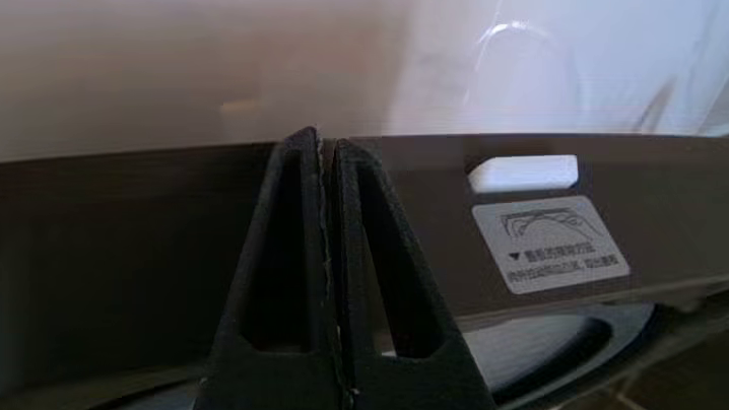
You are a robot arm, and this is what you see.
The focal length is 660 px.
| farthest of the point at (x=503, y=283) and the point at (x=723, y=238) | The point at (x=723, y=238). |
| Euclidean distance the point at (x=102, y=46) to the point at (x=663, y=163) | 17cm. |
| measured distance the point at (x=97, y=53) to the point at (x=503, y=283) | 15cm. |
| the point at (x=17, y=19) camera range | 18cm. |
| depth to the point at (x=102, y=46) | 21cm. |
| the point at (x=711, y=279) range from camera | 18cm. |
